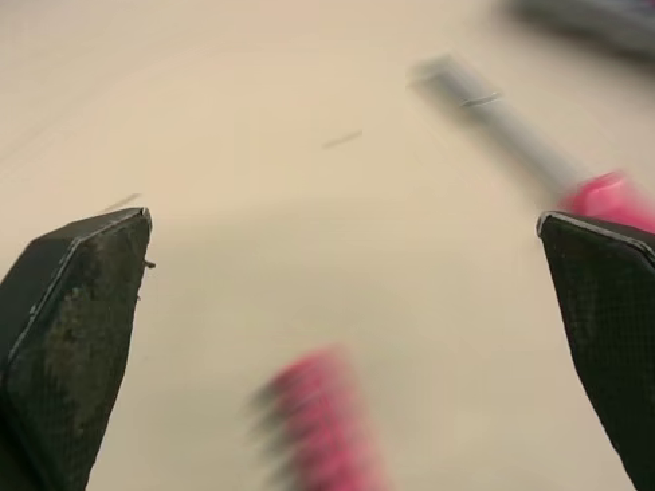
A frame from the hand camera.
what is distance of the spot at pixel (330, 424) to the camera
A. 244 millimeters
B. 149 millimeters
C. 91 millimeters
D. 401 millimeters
B
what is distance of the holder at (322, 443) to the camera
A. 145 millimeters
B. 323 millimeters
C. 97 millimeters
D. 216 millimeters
A
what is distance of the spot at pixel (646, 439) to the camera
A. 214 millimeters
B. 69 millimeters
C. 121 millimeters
B
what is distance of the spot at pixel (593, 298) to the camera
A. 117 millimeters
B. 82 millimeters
B
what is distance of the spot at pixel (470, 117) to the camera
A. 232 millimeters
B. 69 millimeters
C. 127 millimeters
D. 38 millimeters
A
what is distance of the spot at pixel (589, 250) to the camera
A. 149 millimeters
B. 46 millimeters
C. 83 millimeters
C
